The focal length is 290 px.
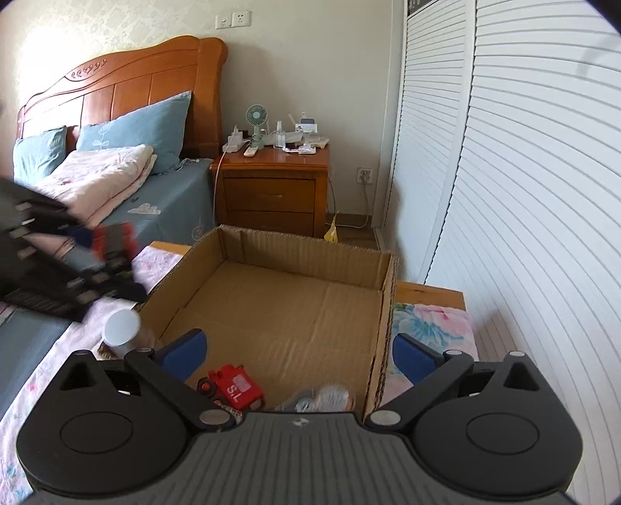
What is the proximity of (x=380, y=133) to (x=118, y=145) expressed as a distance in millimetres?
1247

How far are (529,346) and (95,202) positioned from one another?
3.738 ft

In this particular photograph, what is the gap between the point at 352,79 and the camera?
3.797 ft

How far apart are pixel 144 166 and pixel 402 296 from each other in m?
1.042

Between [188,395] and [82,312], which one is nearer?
[188,395]

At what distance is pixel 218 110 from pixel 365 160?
0.769 metres

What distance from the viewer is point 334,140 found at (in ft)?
4.455

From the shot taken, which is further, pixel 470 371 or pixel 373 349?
pixel 373 349

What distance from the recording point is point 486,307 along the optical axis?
45.6 cm

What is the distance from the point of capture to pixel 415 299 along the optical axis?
389mm

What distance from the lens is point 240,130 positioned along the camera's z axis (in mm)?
1277

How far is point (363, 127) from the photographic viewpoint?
4.265 ft

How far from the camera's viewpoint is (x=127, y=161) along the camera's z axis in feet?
2.987

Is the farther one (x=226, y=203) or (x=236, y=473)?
(x=226, y=203)

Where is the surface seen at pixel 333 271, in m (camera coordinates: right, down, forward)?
(0.044, 0.007, 0.394)

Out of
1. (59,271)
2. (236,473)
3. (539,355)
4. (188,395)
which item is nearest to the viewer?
(236,473)

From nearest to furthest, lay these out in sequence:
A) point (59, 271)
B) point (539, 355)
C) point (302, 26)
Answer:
1. point (59, 271)
2. point (539, 355)
3. point (302, 26)

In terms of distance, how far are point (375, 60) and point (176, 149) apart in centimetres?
100.0

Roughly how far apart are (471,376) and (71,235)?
0.856ft

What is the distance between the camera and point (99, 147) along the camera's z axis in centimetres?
102.6

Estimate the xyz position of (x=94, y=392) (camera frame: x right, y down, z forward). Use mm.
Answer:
(-53, 32, 55)

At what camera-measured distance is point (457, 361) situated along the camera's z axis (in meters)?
0.079

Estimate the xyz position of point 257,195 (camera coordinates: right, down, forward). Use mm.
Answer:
(-177, -286, 1152)
